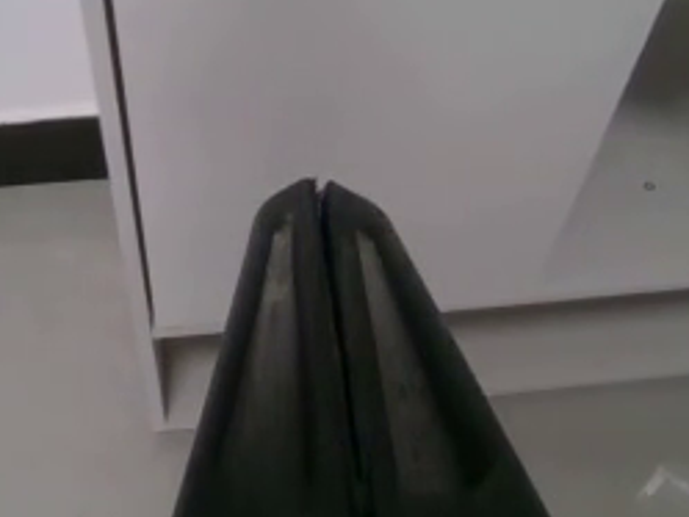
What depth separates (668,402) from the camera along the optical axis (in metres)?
0.792

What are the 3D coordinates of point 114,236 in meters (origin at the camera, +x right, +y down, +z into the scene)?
(-0.211, -0.021, 0.812)

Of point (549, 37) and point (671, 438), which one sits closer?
point (549, 37)

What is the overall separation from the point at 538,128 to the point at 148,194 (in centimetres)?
21.6

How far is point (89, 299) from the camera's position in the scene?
2.541 feet

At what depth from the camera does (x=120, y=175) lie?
1.510ft

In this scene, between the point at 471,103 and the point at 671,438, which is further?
the point at 671,438

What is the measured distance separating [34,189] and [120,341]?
0.595 feet

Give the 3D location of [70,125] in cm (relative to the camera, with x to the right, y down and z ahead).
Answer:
(-24.7, -12.0, 79.0)

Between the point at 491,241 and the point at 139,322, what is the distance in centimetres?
22.8

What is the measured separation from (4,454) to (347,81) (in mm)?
436

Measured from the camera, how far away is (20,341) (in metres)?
0.746

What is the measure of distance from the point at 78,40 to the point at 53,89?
5.8 centimetres

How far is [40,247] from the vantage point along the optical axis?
31.32 inches

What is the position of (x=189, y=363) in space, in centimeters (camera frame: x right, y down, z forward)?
(-12.9, 8.6, 73.7)

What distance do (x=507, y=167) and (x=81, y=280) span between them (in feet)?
1.375

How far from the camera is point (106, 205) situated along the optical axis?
2.711 ft

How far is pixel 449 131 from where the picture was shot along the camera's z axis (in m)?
0.496

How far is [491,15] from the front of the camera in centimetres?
43.8

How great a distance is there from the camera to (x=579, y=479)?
742mm

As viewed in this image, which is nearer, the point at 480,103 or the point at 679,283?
the point at 480,103
